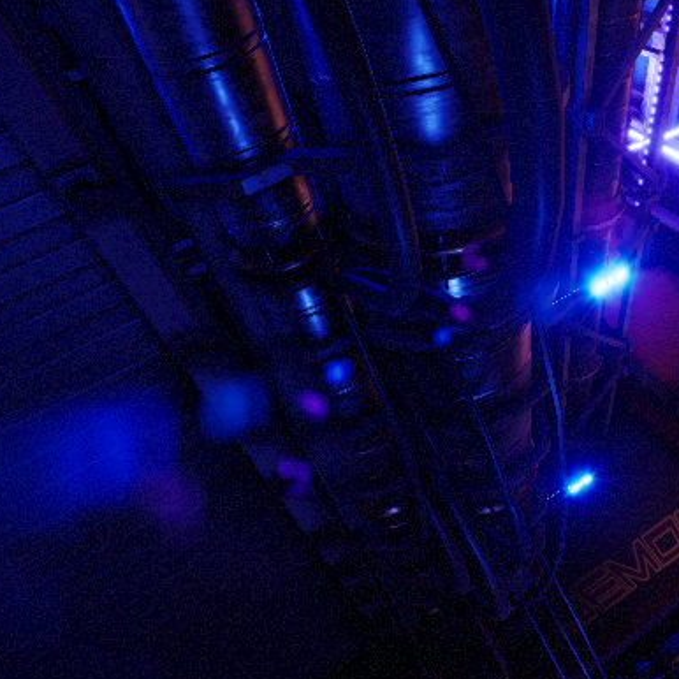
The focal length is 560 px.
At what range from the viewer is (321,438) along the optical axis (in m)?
6.88

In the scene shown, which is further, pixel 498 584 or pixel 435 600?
pixel 435 600

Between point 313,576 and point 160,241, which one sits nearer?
point 160,241

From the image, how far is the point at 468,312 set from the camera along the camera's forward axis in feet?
10.5

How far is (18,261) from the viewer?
5404 millimetres

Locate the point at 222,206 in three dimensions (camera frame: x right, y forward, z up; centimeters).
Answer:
(-93, 475, 108)

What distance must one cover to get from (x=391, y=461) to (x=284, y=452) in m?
1.55

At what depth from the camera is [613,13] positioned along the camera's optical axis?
27.0 ft

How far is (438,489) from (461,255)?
305 cm

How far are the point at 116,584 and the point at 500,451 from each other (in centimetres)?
611

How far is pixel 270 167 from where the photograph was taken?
4.28 metres

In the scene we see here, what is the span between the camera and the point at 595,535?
15.8 m

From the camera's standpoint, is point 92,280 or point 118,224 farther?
point 92,280

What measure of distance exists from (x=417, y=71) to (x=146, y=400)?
4971 millimetres

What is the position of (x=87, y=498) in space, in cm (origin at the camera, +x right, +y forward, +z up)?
(-316, 750, -204)

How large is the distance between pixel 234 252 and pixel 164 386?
250 centimetres

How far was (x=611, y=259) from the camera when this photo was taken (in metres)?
20.2

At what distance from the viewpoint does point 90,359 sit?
631 centimetres

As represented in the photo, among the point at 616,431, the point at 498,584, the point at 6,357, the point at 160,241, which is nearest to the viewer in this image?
the point at 160,241

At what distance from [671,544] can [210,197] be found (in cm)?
1634

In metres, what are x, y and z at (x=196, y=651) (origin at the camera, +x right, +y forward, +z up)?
(-2.72, 11.14, -6.07)

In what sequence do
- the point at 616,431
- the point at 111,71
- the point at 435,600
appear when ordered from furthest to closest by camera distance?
the point at 616,431 → the point at 435,600 → the point at 111,71

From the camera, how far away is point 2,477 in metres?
6.75
